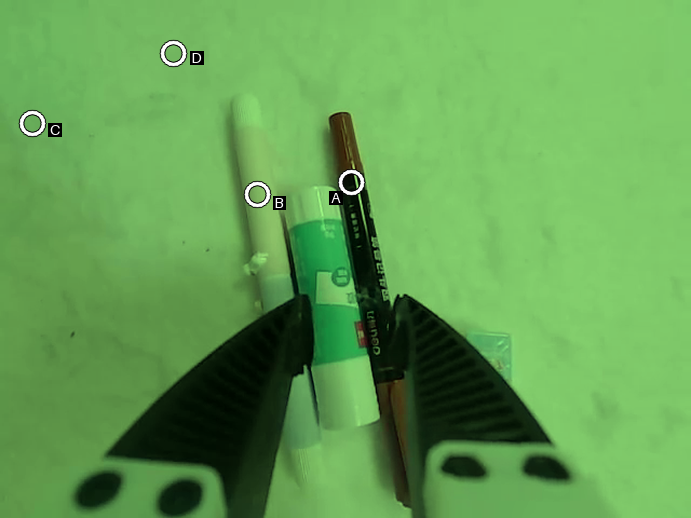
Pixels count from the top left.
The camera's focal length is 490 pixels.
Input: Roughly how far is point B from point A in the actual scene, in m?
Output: 0.036
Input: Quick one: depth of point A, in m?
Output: 0.183
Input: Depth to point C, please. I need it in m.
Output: 0.193
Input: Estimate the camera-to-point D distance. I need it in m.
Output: 0.201
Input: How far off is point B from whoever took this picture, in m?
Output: 0.185
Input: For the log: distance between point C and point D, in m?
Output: 0.062
